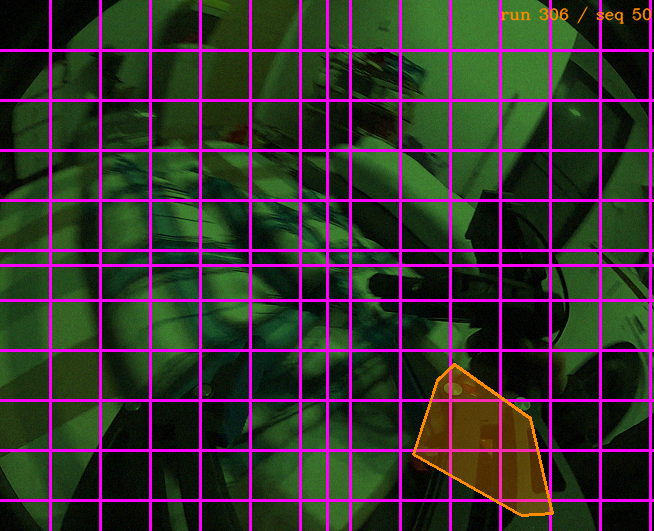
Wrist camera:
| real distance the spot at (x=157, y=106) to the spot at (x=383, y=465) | 1826 millimeters |
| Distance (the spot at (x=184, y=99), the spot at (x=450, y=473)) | 1742 millimeters |
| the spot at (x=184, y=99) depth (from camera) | 1043 millimeters |
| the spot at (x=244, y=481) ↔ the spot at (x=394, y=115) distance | 1497 millimeters |
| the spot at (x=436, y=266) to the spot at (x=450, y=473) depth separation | 344 millimeters |
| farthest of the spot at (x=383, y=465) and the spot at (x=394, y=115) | The spot at (x=394, y=115) |
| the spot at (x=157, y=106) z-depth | 1006 millimeters |
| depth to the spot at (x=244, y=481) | 131 millimeters |
